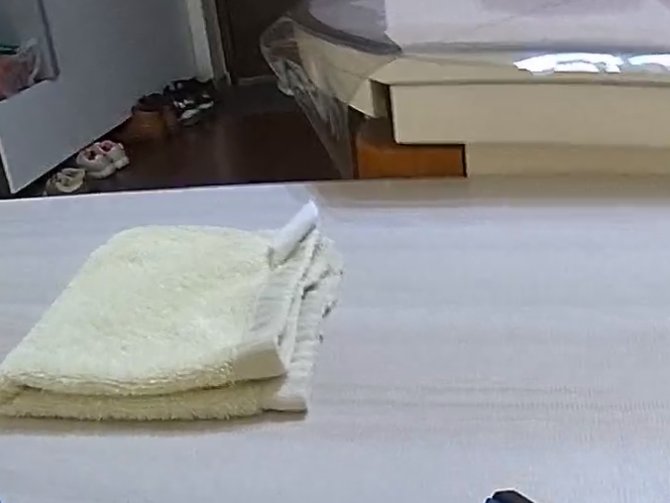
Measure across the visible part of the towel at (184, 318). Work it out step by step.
Physical size ≈ 14.1 cm
Opposite edges: (29, 332), (331, 305)
Apparent size = √((331 - 29)² + (332 - 305)²) = 303 px
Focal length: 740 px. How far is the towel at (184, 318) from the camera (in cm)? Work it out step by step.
Distance from the camera = focal length × physical size / apparent size = 740 × 14.1 / 303 = 34.4 cm
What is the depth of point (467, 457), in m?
0.24
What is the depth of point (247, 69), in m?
3.50
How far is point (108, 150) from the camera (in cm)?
267.6
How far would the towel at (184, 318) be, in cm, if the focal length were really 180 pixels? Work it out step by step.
Distance from the camera = focal length × physical size / apparent size = 180 × 14.1 / 303 = 8.4 cm
